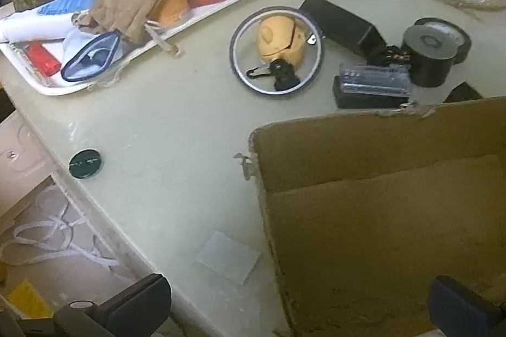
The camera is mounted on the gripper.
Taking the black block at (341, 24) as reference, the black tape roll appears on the right side in the photo.
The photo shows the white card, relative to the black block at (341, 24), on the left.
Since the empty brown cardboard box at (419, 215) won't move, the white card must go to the right in the image to meet it.
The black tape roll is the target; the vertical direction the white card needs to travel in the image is up.
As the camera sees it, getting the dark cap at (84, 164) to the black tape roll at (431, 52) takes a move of 31 cm right, 12 cm up and 6 cm forward.
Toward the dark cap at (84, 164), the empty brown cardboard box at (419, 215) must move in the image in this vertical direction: up.
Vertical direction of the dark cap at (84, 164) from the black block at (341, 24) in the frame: down
